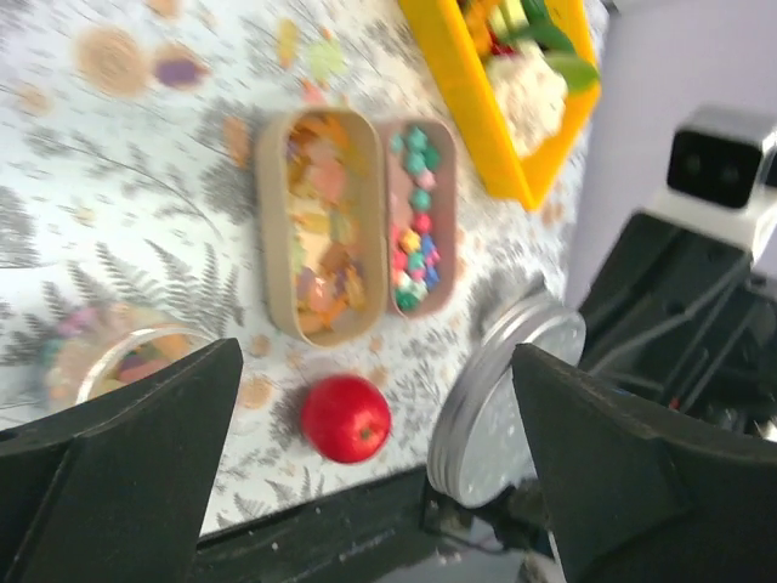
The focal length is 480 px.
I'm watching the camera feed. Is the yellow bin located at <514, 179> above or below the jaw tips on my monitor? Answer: above
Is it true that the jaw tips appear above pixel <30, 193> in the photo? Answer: no
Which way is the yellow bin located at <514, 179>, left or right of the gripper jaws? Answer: right
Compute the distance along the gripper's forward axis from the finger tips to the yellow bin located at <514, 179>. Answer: 14.4 in
